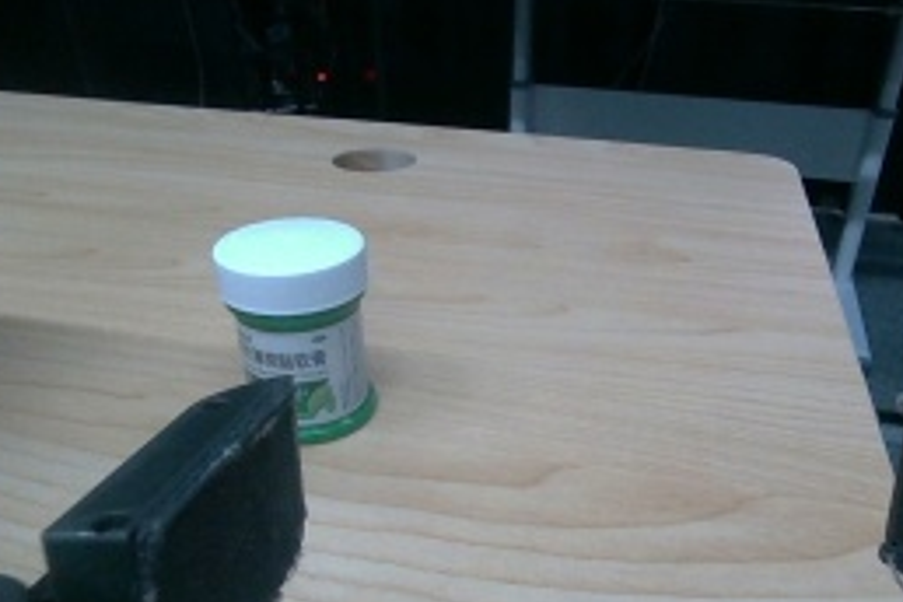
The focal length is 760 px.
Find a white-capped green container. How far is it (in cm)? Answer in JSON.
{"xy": [292, 260], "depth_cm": 19.5}
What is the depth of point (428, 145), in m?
0.486
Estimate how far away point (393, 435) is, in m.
0.224
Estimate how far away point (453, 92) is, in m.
2.061
